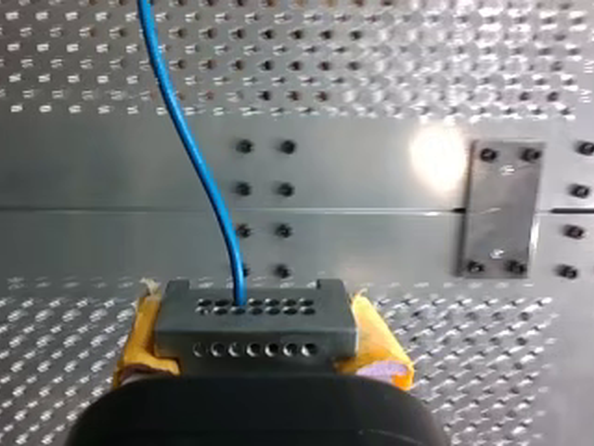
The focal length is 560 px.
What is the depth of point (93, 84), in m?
0.384
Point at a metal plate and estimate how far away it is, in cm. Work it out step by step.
Location: (503, 210)
Opposite edges: (491, 277), (508, 142)
Apparent size = √((508 − 491)² + (277 − 142)²) = 136 px
Actual size ≈ 9.7 cm
Distance = focal length × actual size ÷ apparent size = 560 × 9.7 ÷ 136 = 39.9 cm
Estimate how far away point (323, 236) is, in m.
0.407
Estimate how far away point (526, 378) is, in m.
0.432
